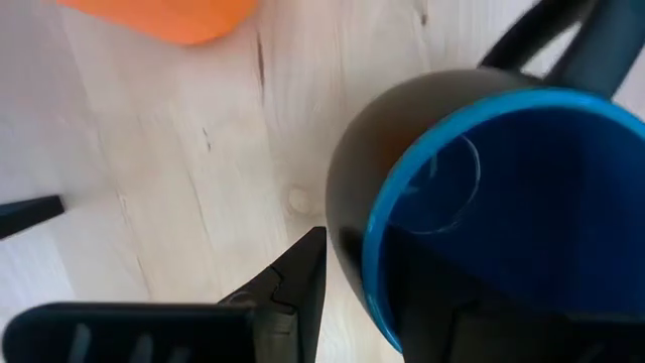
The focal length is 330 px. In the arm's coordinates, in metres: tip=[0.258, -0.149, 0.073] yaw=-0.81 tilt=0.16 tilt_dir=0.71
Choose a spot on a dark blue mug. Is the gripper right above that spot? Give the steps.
Dark blue mug: at (484, 203)
Spot straight below the gripper: (355, 241)
Offset right in the image: about 0.069 m
Offset up in the image: about 0.000 m
Image right, in the arm's axes = (cos(yaw), sin(yaw)) = (cos(-0.81), sin(-0.81)) = (0.689, -0.724)
Image up, in the arm's axes = (-sin(yaw), cos(yaw)) = (0.724, 0.689)
Move = offset right * image right + offset up * image up = 0.069 * (0.689, -0.724) + 0.000 * (0.724, 0.689) = (0.048, -0.050) m
Target = tip + move = (0.258, -0.149) + (0.048, -0.050) = (0.306, -0.199) m
Length of the move = sqrt(0.048^2 + (-0.050)^2) = 0.069 m
Lined up (within 0.02 m)? 0.069 >= 0.02, so no
